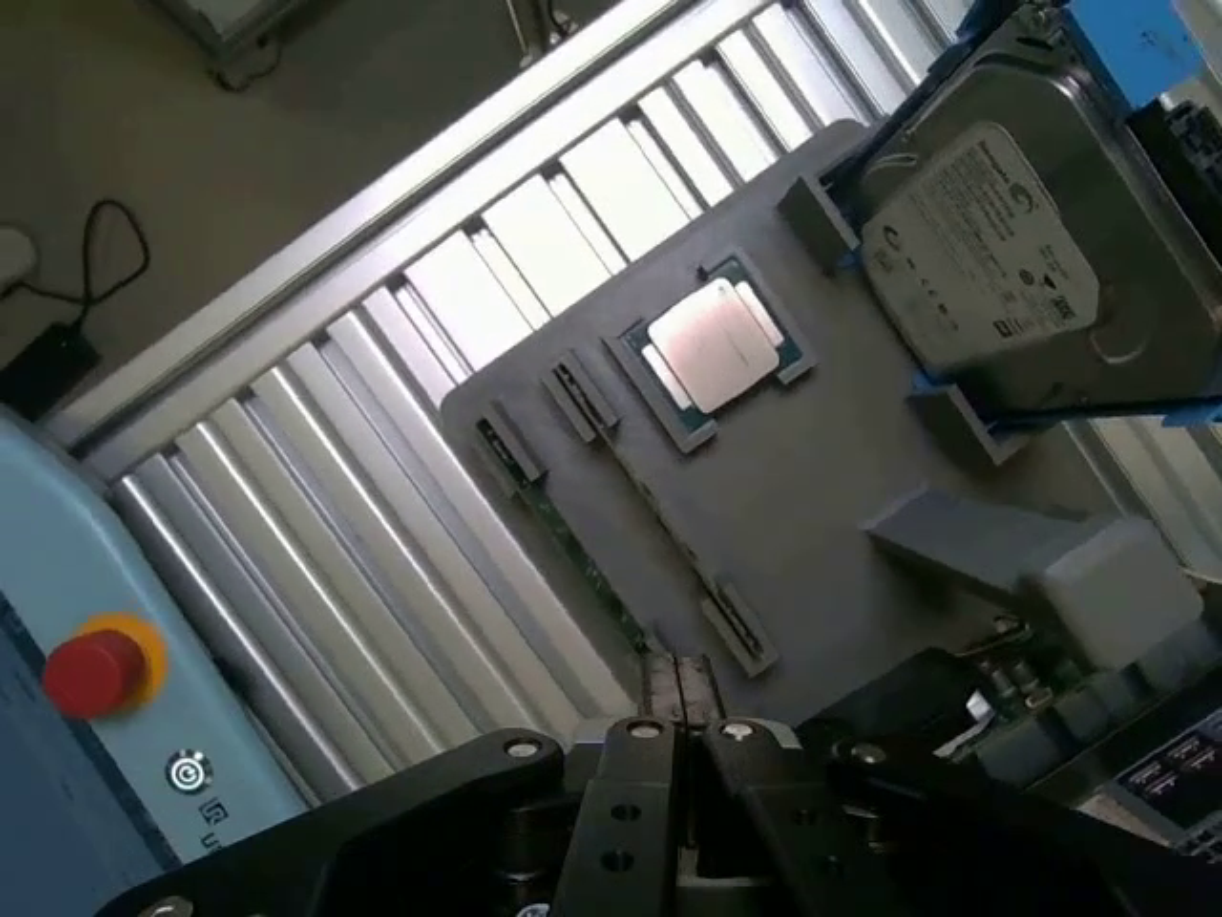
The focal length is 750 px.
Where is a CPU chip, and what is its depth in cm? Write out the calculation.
Location: (716, 352)
Opposite edges: (681, 299), (744, 393)
Span in the image = √((744 - 681)² + (393 - 299)²) = 113 px
Physical span ≈ 4.4 cm
Depth = focal length × physical span / span in the image = 750 × 4.4 / 113 = 29.2 cm
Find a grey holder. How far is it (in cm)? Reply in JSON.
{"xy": [978, 545], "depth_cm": 22.5}
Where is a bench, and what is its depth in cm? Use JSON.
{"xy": [476, 287], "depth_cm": 31.3}
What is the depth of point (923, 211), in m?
0.232
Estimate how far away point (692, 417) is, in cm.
29.6
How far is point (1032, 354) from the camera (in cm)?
22.8
